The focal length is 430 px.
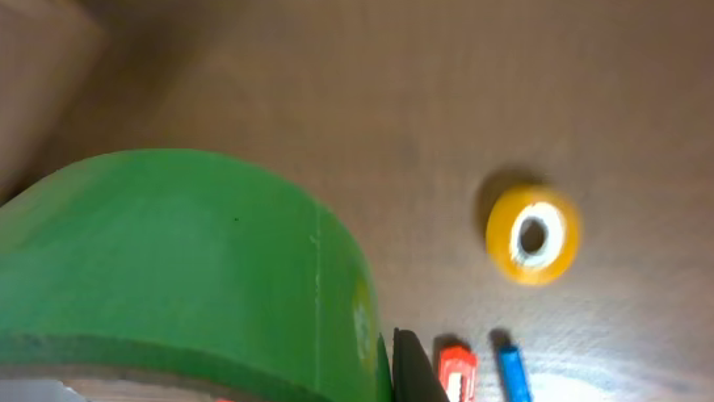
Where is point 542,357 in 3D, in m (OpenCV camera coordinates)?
(0.123, 0.104, 0.277)

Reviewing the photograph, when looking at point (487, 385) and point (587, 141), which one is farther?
point (487, 385)

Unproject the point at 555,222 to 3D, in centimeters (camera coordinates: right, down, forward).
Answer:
(11.9, 1.3, 25.0)

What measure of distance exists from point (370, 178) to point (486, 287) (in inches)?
4.05

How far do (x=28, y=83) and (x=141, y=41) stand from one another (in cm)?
7.8

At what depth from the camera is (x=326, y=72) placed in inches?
10.42

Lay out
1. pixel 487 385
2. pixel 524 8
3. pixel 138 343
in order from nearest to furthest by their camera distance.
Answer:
1. pixel 138 343
2. pixel 524 8
3. pixel 487 385

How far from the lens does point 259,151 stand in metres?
0.272

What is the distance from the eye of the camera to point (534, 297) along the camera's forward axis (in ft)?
0.895

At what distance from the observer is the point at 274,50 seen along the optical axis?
0.869ft

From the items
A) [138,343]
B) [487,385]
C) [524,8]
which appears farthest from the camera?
[487,385]

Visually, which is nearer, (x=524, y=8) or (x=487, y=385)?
(x=524, y=8)

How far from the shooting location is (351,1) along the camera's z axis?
0.259m

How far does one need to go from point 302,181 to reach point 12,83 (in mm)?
194

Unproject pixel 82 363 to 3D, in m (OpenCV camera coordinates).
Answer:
(-0.031, 0.018, 0.049)

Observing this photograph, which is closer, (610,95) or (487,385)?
(610,95)

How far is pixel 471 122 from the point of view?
26.3 cm

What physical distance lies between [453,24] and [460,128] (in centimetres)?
6.4

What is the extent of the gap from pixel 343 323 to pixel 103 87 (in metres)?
0.272

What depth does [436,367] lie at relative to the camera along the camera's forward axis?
0.281 meters

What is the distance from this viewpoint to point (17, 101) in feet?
0.908

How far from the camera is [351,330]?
7.2 cm

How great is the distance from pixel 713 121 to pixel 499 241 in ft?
0.513
